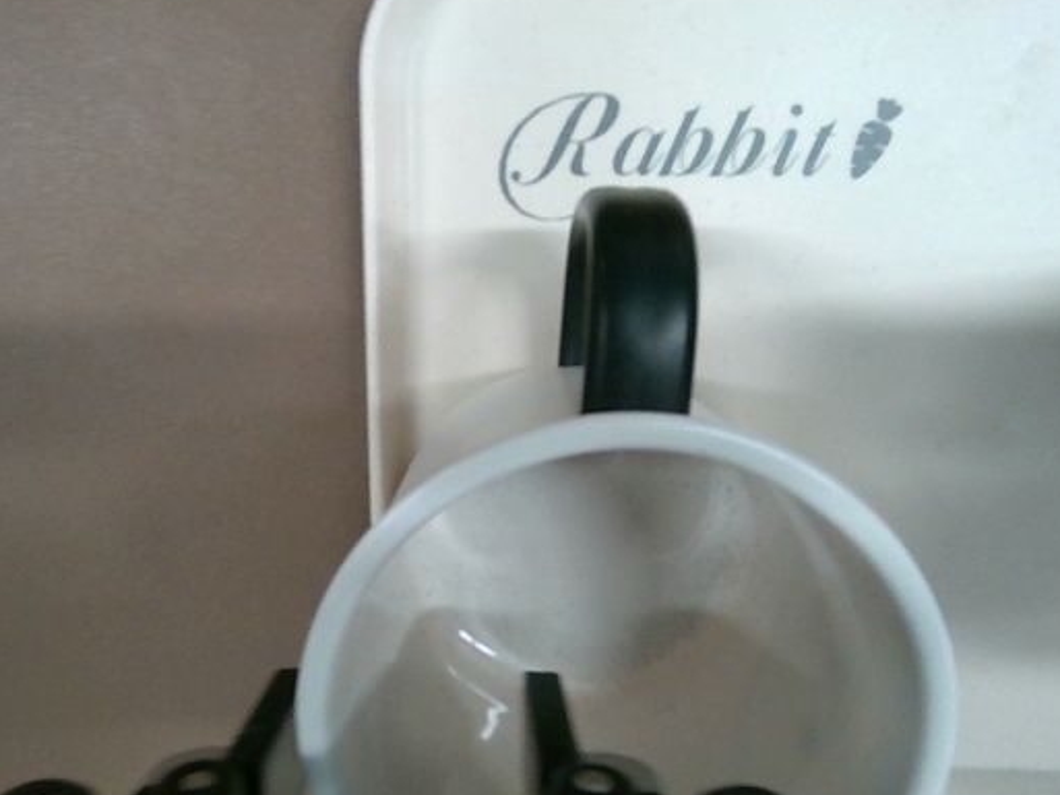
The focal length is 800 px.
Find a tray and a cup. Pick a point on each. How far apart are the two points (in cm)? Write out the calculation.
Tray: at (879, 120), depth ≈ 17.0 cm
Cup: at (740, 628), depth ≈ 18.7 cm
Offset in the image plane ≈ 11.5 cm
Depth offset = 18.7 - 17.0 = 1.7 cm
Distance = sqrt(offset in the image plane^2 + depth offset^2) = sqrt(11.5^2 + 1.7^2) = 11.6 cm
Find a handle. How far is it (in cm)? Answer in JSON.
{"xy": [631, 277], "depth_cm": 11.1}
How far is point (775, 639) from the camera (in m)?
0.174
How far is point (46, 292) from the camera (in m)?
0.195
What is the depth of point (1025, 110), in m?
0.168
